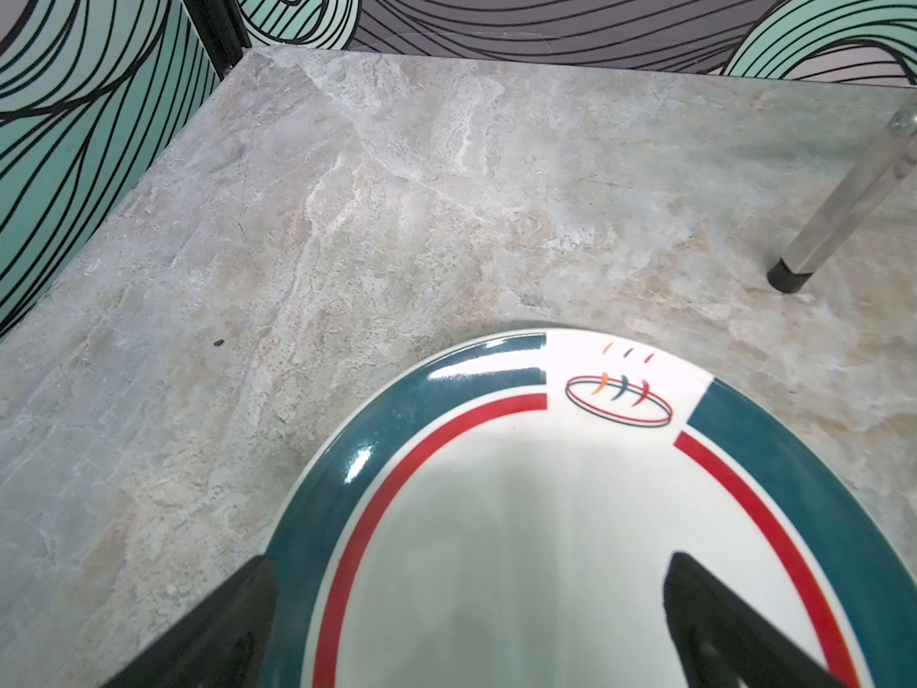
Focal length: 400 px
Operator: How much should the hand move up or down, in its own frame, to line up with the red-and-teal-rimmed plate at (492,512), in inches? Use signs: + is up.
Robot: -1.2
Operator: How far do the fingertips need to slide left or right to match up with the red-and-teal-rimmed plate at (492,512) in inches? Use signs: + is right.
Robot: +0.3
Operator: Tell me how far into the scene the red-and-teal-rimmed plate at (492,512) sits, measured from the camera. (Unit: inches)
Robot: 5.8
